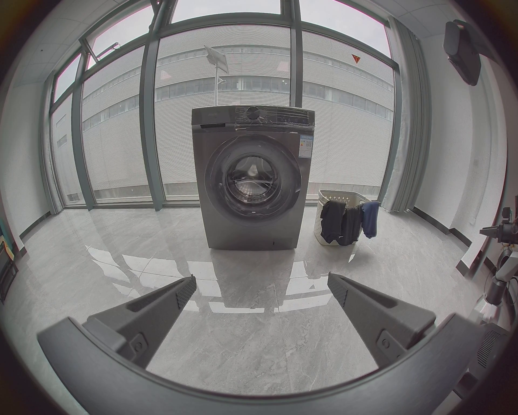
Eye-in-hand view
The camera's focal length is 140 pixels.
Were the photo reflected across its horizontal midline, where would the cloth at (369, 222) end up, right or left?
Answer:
right
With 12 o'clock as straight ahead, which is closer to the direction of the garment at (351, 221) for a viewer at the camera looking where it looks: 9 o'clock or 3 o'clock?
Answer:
3 o'clock
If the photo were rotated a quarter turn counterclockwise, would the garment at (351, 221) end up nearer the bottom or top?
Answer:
top
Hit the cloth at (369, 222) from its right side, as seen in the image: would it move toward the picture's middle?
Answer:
yes
